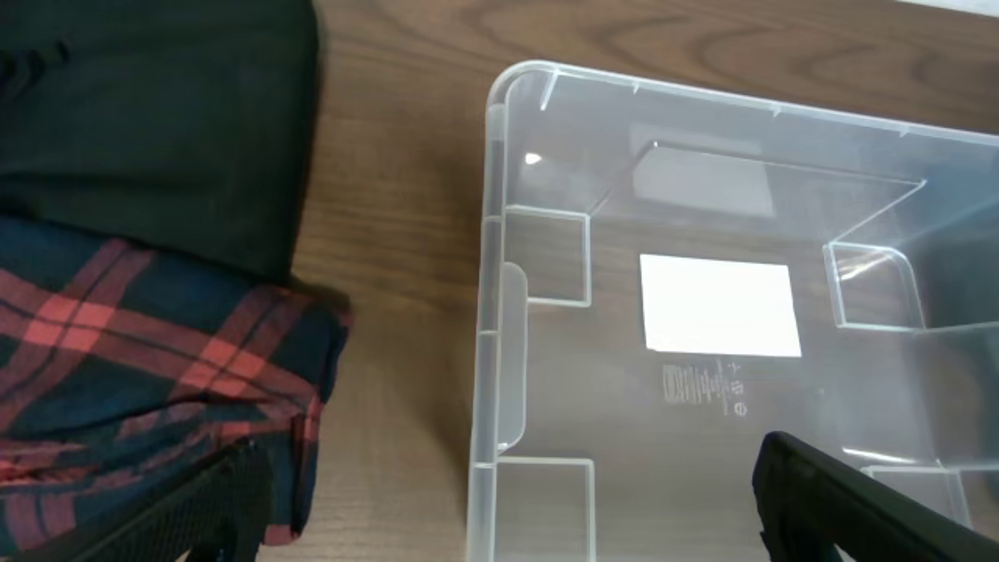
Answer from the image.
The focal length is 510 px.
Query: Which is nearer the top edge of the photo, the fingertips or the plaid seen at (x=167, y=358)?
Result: the plaid seen at (x=167, y=358)
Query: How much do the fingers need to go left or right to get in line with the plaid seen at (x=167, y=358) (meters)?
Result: left by 0.170 m
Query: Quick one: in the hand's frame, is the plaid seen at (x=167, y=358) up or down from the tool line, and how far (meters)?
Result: down by 0.075 m
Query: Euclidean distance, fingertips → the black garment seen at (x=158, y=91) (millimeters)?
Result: 322 mm
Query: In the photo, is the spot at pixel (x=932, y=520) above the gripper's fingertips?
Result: no
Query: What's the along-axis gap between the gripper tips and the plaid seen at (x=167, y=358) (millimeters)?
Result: 140 mm
